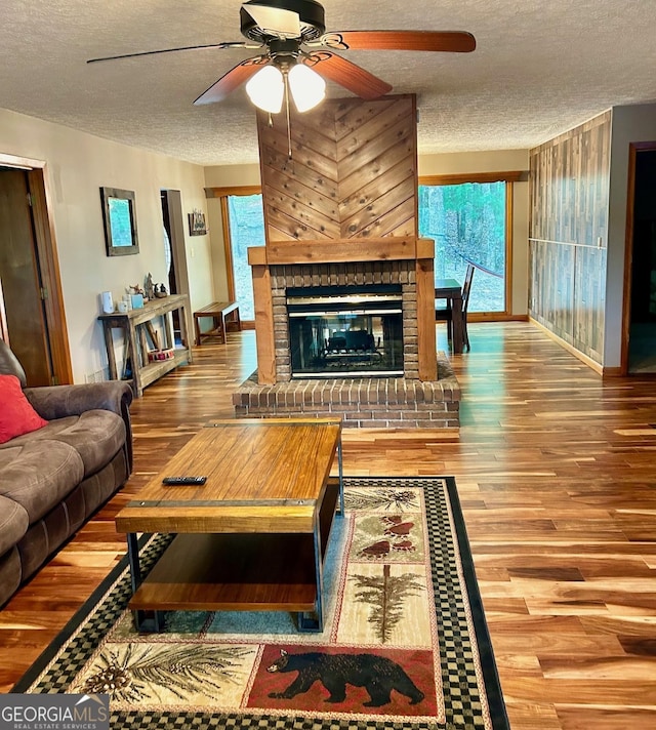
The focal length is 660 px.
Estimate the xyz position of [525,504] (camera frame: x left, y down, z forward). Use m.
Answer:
(-1.02, 0.72, 3.42)

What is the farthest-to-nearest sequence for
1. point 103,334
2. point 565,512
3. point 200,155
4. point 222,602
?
point 200,155
point 103,334
point 565,512
point 222,602

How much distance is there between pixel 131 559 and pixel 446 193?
26.1 feet

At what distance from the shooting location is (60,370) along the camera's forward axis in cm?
544

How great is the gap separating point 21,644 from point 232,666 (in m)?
0.82

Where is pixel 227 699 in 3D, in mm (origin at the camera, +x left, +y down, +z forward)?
(316, 1048, 2082)

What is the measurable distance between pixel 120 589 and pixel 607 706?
74.2 inches

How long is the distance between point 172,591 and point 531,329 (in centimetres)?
722

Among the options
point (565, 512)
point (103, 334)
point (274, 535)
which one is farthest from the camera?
point (103, 334)

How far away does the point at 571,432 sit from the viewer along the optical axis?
4.55 m

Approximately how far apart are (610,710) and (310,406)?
3.30m

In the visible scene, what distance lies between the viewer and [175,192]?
8.34m

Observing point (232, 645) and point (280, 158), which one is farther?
point (280, 158)

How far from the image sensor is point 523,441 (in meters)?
4.41

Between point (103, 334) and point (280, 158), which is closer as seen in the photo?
point (280, 158)

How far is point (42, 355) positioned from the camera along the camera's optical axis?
5398 mm

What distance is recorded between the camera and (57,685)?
2.18 metres

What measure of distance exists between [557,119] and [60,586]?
5.62 meters

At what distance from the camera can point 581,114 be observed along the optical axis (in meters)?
5.88

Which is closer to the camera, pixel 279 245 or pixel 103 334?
pixel 279 245

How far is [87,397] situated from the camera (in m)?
3.84

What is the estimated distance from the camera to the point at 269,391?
5113mm

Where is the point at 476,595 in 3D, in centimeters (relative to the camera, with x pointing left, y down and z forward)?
(-58, 90, 261)
